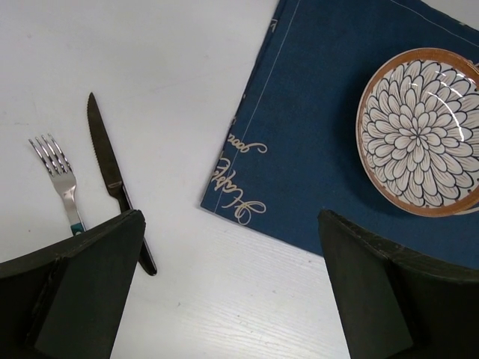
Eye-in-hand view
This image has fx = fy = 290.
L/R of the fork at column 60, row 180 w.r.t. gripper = left
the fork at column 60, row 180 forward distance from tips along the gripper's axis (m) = 0.123
